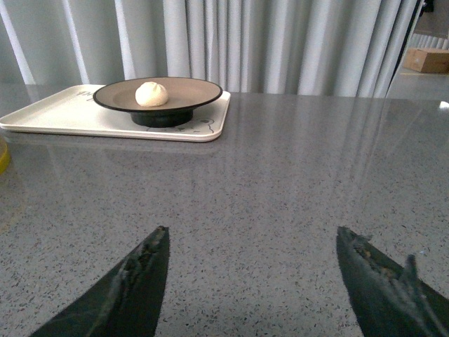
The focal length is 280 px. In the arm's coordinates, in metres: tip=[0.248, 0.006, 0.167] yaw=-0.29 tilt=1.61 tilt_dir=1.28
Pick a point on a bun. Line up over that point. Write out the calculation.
Bun: pixel (152, 93)
Spot straight below the gripper: below the image
Gap right in the image ≈ -0.139 m
Gap up in the image ≈ 0.426 m
Image right, in the arm's axes = (cos(yaw), sin(yaw)) = (cos(-0.29), sin(-0.29)) = (0.958, -0.286)
Image up, in the arm's axes = (-sin(yaw), cos(yaw)) = (0.286, 0.958)
Move = gap right × image right + gap up × image up = -0.139 × (0.958, -0.286) + 0.426 × (0.286, 0.958) = (-0.011, 0.448) m
Target = tip + move = (0.248, 0.006) + (-0.011, 0.448) = (0.237, 0.454) m
Length of the move = √((-0.011)² + 0.448²) = 0.448 m
Lined up before moving (within 0.02 m)? 0.448 ≥ 0.02, so no
